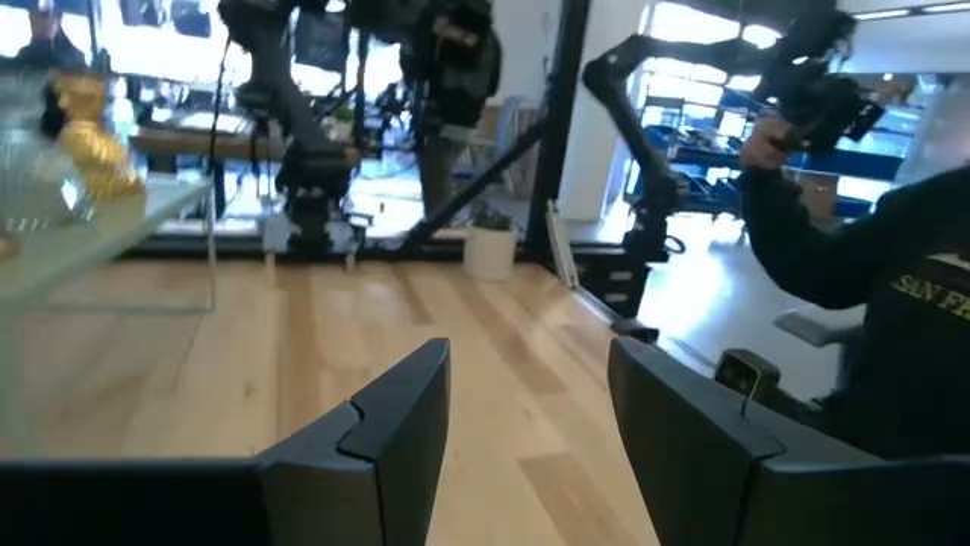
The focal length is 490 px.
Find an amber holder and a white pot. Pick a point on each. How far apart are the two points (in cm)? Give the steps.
Amber holder: pixel (99, 153), depth ≈ 39.9 cm
White pot: pixel (490, 244), depth ≈ 73.4 cm
Offset across the image ≈ 32.7 cm
Depth offset = 73.4 - 39.9 = 33.5 cm
Distance = sqrt(offset across the image^2 + depth offset^2) = sqrt(32.7^2 + 33.5^2) = 46.8 cm
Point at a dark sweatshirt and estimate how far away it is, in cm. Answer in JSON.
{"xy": [837, 263], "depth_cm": 69.0}
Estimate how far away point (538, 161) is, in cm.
78.6
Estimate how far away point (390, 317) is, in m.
0.58
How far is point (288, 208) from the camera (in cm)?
69.7
